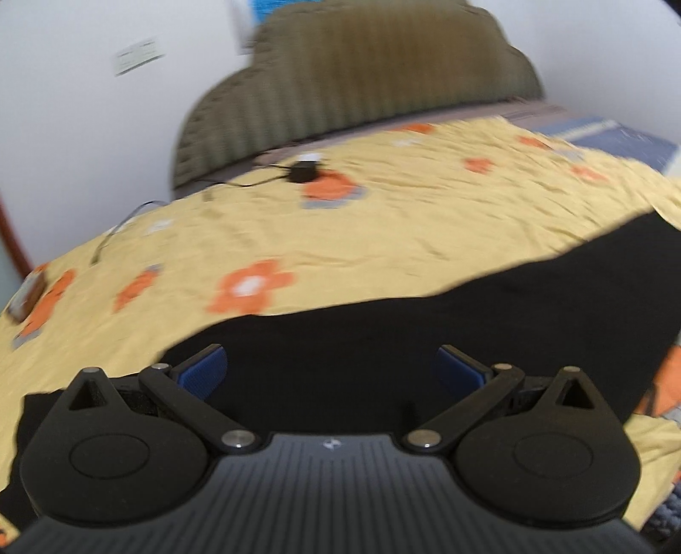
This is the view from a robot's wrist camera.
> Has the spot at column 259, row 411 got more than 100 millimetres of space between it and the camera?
yep
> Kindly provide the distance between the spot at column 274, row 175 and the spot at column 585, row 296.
634 millimetres
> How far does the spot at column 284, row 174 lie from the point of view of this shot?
669 millimetres
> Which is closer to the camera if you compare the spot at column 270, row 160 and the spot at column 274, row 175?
the spot at column 274, row 175
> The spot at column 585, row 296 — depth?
213 millimetres
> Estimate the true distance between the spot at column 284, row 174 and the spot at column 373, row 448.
667 millimetres
